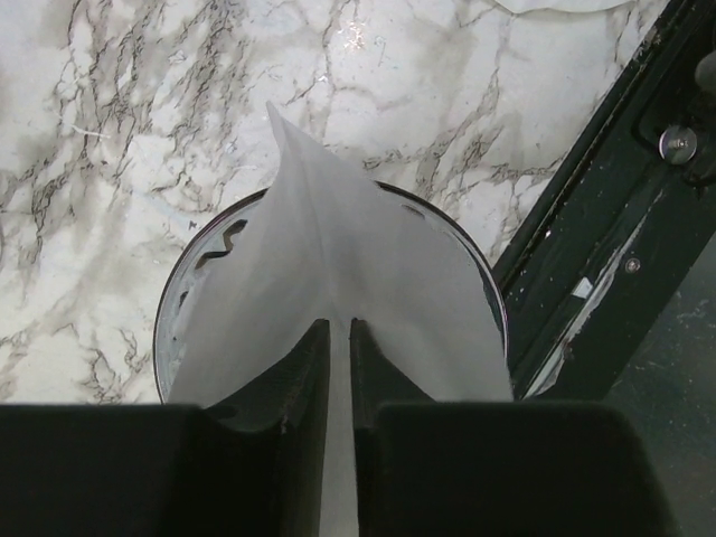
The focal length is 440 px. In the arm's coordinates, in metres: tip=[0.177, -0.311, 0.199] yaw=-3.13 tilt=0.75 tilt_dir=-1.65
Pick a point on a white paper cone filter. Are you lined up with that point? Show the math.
White paper cone filter: pixel (336, 241)
Spot straight below the gripper: (330, 268)
Error right in the image ≈ -0.002 m
Error up in the image ≈ 0.029 m
Image right, in the arm's axes = (cos(yaw), sin(yaw)) = (cos(-3.13), sin(-3.13)) = (-1.000, -0.012)
Image up, in the arm's axes = (-sin(yaw), cos(yaw)) = (0.012, -1.000)
Move = error right × image right + error up × image up = -0.002 × (-1.000, -0.012) + 0.029 × (0.012, -1.000) = (0.002, -0.029) m
Target = tip + move = (0.177, -0.311) + (0.002, -0.029) = (0.179, -0.340) m
Distance to move = √(0.002² + (-0.029)²) = 0.029 m
Lined up (within 0.02 m)? 0.029 ≥ 0.02, so no
